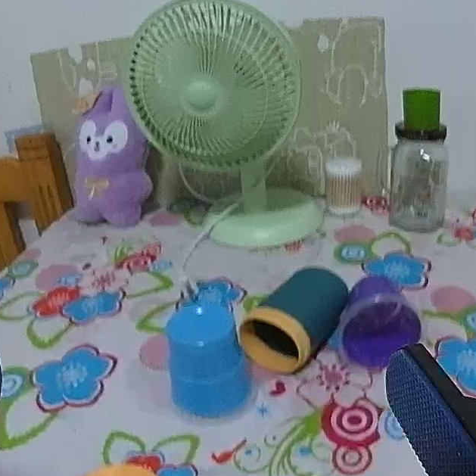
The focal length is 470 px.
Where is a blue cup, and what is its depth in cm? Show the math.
Location: (210, 374)
Edge pixels: (169, 364), (243, 356)
Span in pixels = sqrt((243 - 169)**2 + (364 - 356)**2) = 74 px
Physical span ~ 5.7 cm
Depth = focal length * physical span / span in pixels = 470 * 5.7 / 74 = 36.2 cm
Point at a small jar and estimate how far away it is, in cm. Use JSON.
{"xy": [421, 152], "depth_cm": 54.7}
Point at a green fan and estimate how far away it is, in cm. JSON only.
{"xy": [215, 73], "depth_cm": 49.9}
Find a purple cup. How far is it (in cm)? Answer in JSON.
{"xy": [378, 323], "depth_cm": 37.0}
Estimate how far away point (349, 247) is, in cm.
57.7
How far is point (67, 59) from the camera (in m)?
0.760
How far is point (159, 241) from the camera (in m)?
0.670
